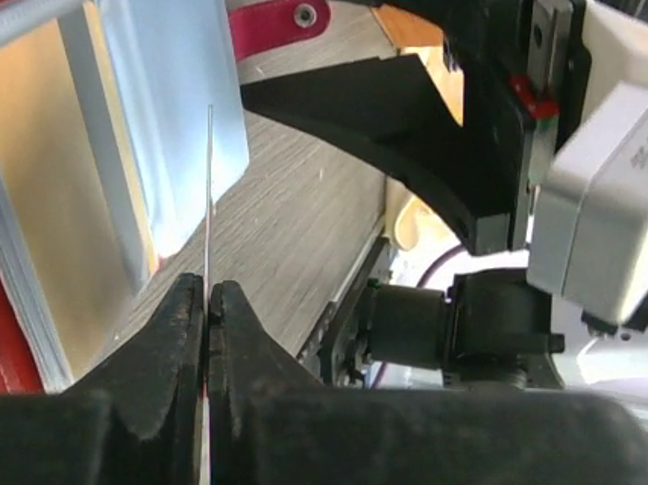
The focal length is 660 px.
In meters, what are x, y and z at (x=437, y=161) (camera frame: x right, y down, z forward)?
(0.039, -0.029, 0.239)

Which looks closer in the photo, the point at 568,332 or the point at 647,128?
the point at 647,128

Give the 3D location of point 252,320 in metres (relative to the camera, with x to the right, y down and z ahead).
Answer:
(-0.012, 0.013, 0.112)

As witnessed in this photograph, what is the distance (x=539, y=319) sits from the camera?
1.555 ft

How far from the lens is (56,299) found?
15.5 cm

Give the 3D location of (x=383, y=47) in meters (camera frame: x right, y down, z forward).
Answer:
(0.048, -0.164, 0.560)

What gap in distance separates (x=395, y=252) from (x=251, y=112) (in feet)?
1.187

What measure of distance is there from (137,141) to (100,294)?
0.046 meters

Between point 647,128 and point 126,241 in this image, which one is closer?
point 647,128

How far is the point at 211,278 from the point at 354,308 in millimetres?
247

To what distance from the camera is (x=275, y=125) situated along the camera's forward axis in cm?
33.1

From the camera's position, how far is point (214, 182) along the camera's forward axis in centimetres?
24.0

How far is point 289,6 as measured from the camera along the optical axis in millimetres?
272

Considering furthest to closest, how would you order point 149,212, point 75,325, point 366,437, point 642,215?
point 149,212, point 75,325, point 642,215, point 366,437

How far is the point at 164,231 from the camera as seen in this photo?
208 millimetres

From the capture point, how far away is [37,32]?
139mm

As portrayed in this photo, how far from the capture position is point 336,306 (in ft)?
1.608

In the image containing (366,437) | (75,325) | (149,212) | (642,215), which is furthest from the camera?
(149,212)

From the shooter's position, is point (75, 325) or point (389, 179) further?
point (389, 179)

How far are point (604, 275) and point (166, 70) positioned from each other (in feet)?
0.432

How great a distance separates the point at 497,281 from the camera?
19.77 inches

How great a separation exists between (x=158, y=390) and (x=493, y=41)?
5.18 inches

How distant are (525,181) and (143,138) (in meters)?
0.116
